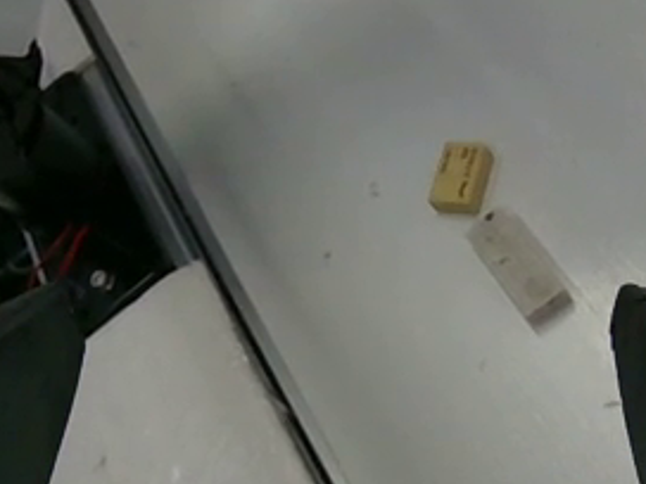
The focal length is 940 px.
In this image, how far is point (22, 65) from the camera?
0.46m

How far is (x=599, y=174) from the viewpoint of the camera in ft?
1.34

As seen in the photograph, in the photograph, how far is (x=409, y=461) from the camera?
1.294 ft

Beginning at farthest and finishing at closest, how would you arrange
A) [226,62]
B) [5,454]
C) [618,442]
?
[226,62] > [618,442] > [5,454]

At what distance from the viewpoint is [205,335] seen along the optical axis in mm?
471

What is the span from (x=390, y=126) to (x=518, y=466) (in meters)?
0.19

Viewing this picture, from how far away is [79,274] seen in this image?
0.53 metres

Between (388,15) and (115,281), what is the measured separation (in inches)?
8.31

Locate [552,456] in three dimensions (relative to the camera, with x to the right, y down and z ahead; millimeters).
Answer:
(90, 84, 364)

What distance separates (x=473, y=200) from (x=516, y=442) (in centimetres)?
11.4

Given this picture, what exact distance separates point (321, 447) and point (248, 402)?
0.145ft

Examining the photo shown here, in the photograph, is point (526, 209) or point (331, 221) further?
point (331, 221)

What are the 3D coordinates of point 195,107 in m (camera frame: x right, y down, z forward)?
(-0.076, -0.081, 0.565)

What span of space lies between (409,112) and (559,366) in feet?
0.54

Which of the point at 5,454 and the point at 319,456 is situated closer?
the point at 5,454

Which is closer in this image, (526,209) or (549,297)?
(549,297)

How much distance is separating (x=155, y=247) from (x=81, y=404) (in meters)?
0.09

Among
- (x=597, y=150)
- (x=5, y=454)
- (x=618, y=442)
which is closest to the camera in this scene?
(x=5, y=454)

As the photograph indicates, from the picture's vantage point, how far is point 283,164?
19.98 inches

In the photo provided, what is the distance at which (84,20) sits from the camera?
2.184ft

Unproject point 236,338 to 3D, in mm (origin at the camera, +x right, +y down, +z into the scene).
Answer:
(-42, 46, 462)

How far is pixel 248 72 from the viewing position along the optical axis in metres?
0.56

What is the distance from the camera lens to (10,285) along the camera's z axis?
0.56 meters
